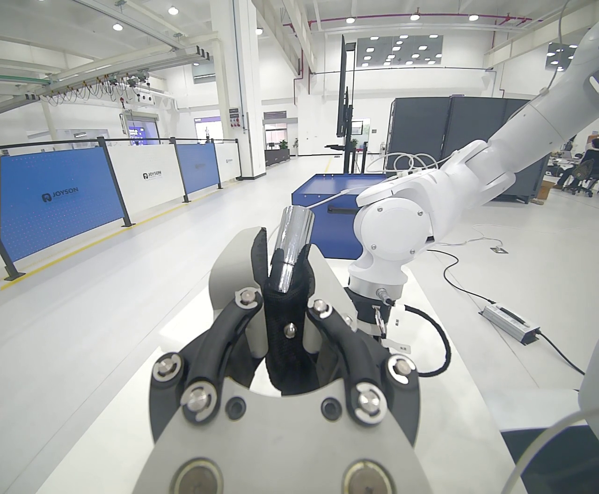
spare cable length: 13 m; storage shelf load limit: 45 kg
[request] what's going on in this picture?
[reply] a robot gripper is in the foreground of a bright industrial hall, with a white robot arm to the right and blue and white barrier panels on the left.
[request] Guess how far the surface at (x=103, y=431) is from the lens. Answer in feet.
[reply] ~1 foot
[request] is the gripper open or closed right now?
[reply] it looks mostly closed, with its fingers around a dark piece that has a shiny metal end.
[request] What is the direct line distance between the surface at (x=486, y=76) and the surface at (x=419, y=76) in feet?
[reply] ~6 feet
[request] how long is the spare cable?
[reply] the spare cable is 13 m long.
[request] How far is the surface at (x=130, y=184) from the blue barrier panel at pixel (x=51, y=205) in feet?
[reply] ~4 feet
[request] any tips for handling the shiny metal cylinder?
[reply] hold it firmly around its sides, since the smooth polished surface could slip.
